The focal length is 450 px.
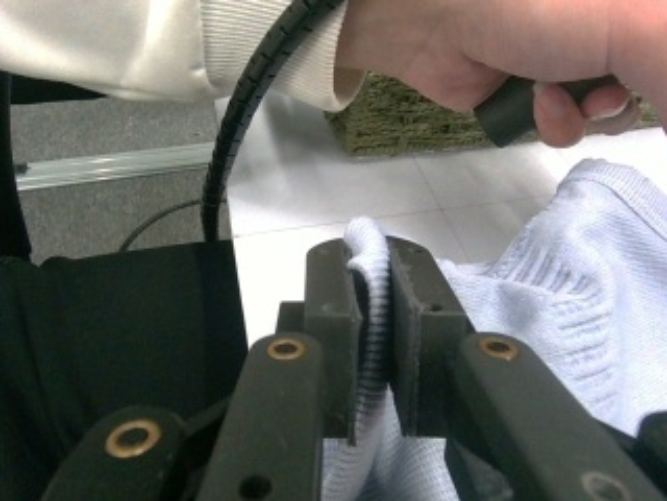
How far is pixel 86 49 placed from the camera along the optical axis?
18.4cm

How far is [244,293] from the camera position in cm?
19.7

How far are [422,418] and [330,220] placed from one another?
0.504 ft

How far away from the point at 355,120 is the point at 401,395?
176 millimetres

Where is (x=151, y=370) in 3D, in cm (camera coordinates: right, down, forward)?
(-9.9, 6.5, 24.3)

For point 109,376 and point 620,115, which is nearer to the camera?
point 620,115

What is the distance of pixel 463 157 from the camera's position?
0.27m

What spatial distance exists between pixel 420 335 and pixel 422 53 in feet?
0.41

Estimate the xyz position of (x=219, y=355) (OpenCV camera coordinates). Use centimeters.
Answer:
(-6.4, 5.9, 25.2)

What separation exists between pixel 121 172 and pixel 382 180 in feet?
3.52

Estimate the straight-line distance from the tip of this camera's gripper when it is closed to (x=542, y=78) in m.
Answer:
0.10

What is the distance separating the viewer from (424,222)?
23.1 cm

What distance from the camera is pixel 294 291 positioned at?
19.9cm

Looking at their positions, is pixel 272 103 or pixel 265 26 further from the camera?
pixel 272 103

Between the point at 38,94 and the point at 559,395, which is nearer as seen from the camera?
the point at 559,395

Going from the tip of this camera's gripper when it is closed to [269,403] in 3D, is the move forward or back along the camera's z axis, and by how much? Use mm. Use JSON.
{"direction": "back", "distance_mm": 54}

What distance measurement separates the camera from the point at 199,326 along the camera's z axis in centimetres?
26.0

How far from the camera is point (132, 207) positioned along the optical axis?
108.4cm

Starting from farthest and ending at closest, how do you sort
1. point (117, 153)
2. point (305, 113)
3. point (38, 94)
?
point (117, 153)
point (38, 94)
point (305, 113)

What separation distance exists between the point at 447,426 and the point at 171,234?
1.05m

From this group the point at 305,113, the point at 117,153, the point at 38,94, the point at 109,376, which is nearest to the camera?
the point at 109,376

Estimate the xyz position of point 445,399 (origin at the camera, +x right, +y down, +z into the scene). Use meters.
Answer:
(0.019, 0.026, 0.080)

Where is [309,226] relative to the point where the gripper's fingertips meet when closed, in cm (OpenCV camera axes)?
(-1.8, -1.8, 11.1)

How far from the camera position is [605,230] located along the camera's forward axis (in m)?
0.16

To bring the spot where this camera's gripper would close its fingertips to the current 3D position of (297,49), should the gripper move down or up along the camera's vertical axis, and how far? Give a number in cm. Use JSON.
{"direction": "up", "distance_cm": 8.0}

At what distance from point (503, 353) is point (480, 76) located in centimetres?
13.4

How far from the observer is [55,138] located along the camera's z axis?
3.958ft
